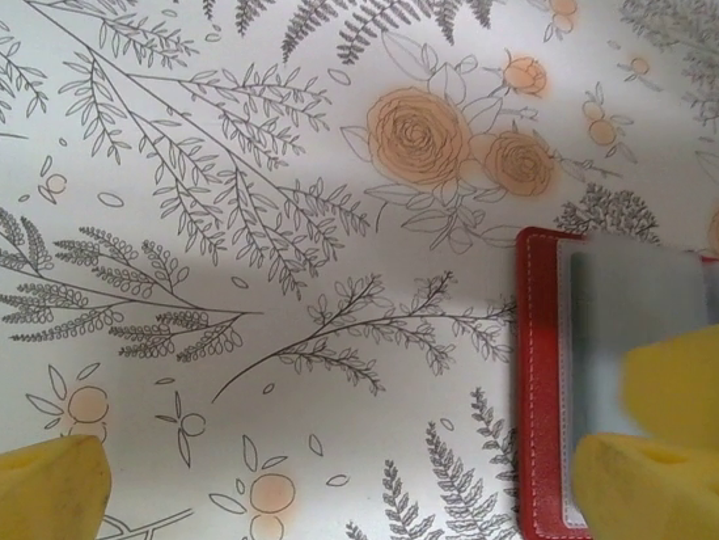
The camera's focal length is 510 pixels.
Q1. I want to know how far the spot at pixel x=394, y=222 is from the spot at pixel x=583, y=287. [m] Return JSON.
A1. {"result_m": 0.070}

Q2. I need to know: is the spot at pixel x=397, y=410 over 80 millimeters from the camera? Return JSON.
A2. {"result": true}

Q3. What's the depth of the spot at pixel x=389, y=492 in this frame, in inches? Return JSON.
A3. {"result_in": 6.1}

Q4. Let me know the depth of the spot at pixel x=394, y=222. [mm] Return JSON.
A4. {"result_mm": 177}

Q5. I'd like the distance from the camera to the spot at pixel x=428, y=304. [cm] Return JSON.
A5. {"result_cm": 17.3}

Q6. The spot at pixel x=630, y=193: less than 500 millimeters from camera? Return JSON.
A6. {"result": true}

